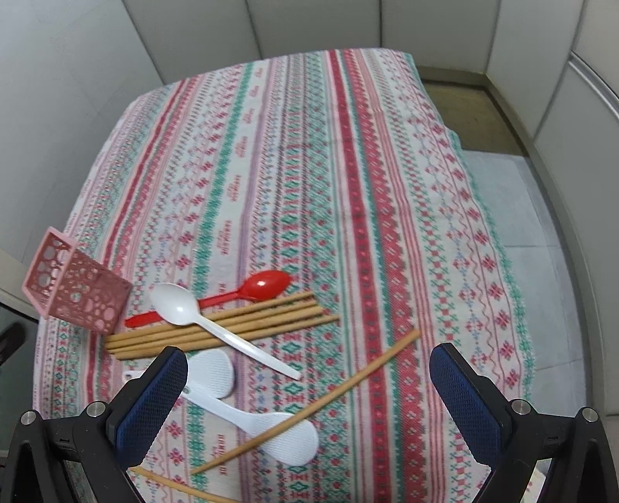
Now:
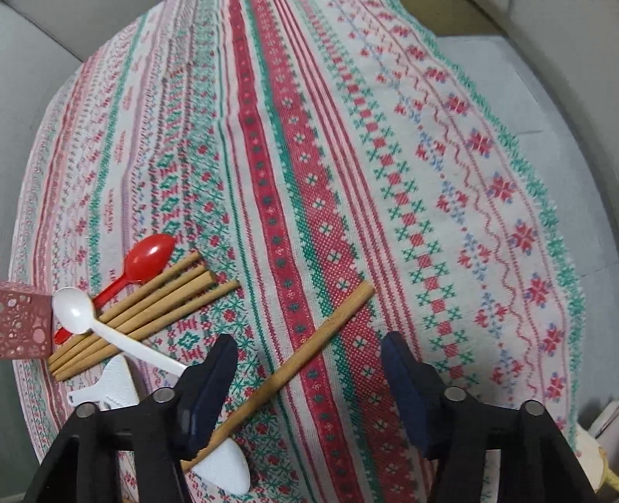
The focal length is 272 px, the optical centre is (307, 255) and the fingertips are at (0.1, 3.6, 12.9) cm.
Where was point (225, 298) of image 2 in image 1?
[326, 324]
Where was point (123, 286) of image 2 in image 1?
[233, 299]
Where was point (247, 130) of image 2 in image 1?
[355, 221]
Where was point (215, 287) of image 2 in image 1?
[320, 316]
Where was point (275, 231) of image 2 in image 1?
[367, 291]
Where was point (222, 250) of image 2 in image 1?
[330, 294]
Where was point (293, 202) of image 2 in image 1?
[381, 277]
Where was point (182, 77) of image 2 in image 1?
[298, 153]
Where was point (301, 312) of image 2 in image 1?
[376, 341]
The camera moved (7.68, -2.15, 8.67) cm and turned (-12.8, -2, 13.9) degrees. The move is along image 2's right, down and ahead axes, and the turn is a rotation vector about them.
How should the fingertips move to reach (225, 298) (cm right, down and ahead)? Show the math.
Same point in image 1: (326, 324)
Lens distortion: small
With the camera's turn undone = (326, 324) rotated by (12.8, 2, -13.9) degrees = (343, 255)
Shift in x = 343 - 225 = 118 px
Pixels from centre = 343 - 307 = 36 px
Depth = (focal length * move right - pixels from centre * move ahead) / shift = (272 * 7.68 - 36 * 8.67) / 118 = (2088.96 - 312.12) / 118 = 1776.84 / 118 = 15.1 cm
Right of the camera ≈ -4.8 cm
Down from the camera ≈ 2.5 cm
Offset = (right, down, depth) - fingertips = (-4.8, 2.5, 15.1) - (0.1, 3.6, 12.9) = (-4.9, -1.1, 2.2) cm
Would closing now pinch that exact spot? no
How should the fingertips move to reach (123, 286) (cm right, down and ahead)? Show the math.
Same point in image 1: (233, 299)
Lens distortion: too large to triangulate
Depth ≈ 16.3 cm
Right of the camera ≈ -13.3 cm
Down from the camera ≈ 2.3 cm
Offset = (right, down, depth) - fingertips = (-13.3, 2.3, 16.3) - (0.1, 3.6, 12.9) = (-13.4, -1.3, 3.4) cm
Would closing now pinch that exact spot? no
